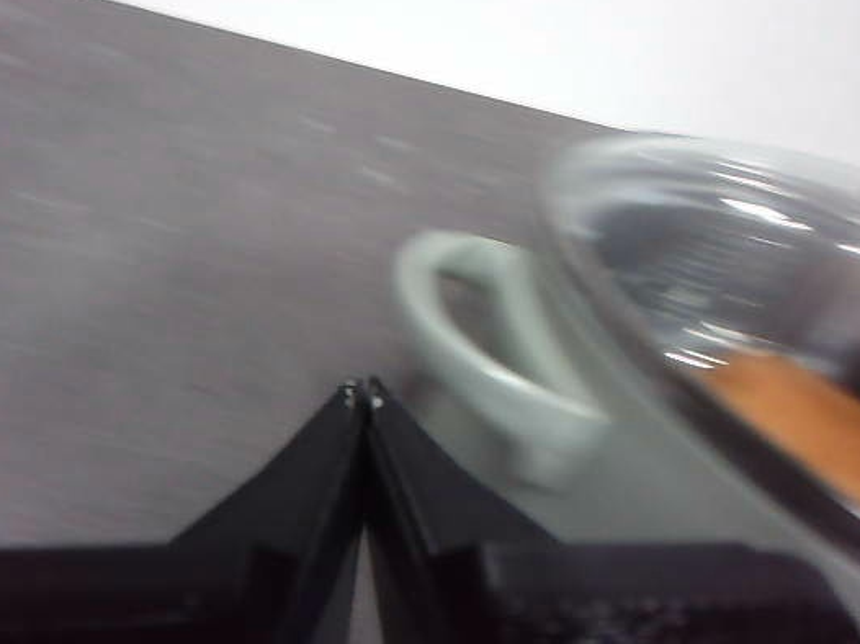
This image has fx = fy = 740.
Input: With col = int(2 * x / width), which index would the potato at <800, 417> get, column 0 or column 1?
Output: Column 1.
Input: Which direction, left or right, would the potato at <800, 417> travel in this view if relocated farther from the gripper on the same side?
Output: Right.
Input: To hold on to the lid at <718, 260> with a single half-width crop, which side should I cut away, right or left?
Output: Left.
